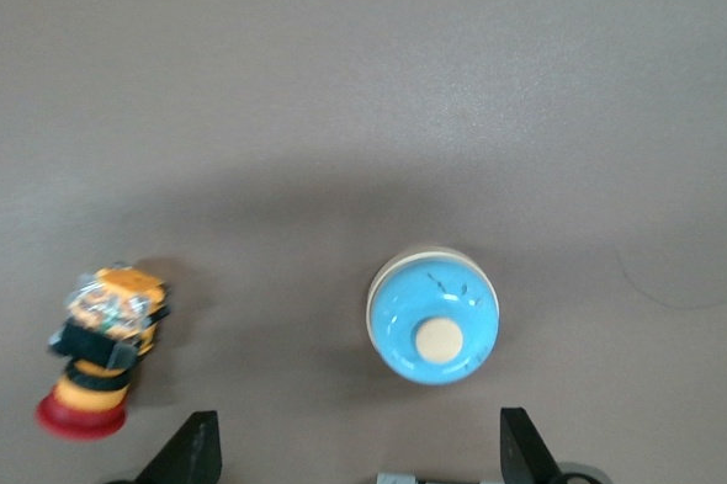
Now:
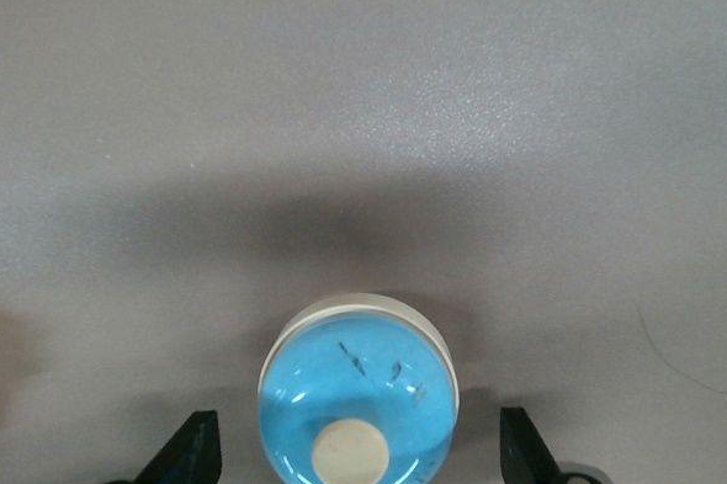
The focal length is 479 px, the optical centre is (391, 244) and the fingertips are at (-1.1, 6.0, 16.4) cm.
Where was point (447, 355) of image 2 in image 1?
[489, 282]
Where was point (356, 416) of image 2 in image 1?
[443, 315]
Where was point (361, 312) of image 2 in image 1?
[436, 256]
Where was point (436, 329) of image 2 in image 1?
[480, 267]
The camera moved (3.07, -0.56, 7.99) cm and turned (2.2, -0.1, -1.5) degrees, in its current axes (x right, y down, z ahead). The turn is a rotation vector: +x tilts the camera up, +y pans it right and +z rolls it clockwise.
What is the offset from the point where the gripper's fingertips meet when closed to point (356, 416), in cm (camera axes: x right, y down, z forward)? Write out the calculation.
In image 1: (443, 315)
Lens distortion: small
Corrected for the turn = (443, 315) rotated by (-2.2, 0.1, 1.5) degrees = (442, 335)
Shift in x = 442 - 356 = 86 px
Pixels from centre = 442 - 391 = 51 px
Depth = (focal length × move right - pixels from centre × move ahead) / shift = (479 × 3.07 - 51 × 7.99) / 86 = (1470.53 - 407.49) / 86 = 1063.04 / 86 = 12.4 cm
Right of the camera = (x - centre x) × depth / focal length = (356 - 391) × 12.4 / 479 = -0.9 cm
Down from the camera = (y - centre y) × depth / focal length = (416 - 244) × 12.4 / 479 = 4.5 cm
From the fingertips = (right, down, depth) - fingertips = (-0.9, 4.5, 12.4) - (-1.1, 6.0, 16.4) = (0.2, -1.5, -4.0) cm
Would the fingertips close on that exact spot? no
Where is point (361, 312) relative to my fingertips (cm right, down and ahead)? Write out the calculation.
In image 1: (436, 256)
Lens distortion: small
Corrected for the turn = (436, 256) rotated by (-2.2, 0.1, 1.5) degrees = (436, 276)
Shift in x = 436 - 361 = 75 px
Pixels from centre = 436 - 391 = 45 px
Depth = (focal length × move right - pixels from centre × move ahead) / shift = (479 × 3.07 - 45 × 7.99) / 75 = (1470.53 - 359.55) / 75 = 1110.98 / 75 = 14.8 cm
Right of the camera = (x - centre x) × depth / focal length = (361 - 391) × 14.8 / 479 = -0.9 cm
Down from the camera = (y - centre y) × depth / focal length = (312 - 244) × 14.8 / 479 = 2.1 cm
From the fingertips = (right, down, depth) - fingertips = (-0.9, 2.1, 14.8) - (-1.1, 6.0, 16.4) = (0.2, -3.9, -1.6) cm
Would the fingertips close on that exact spot? no
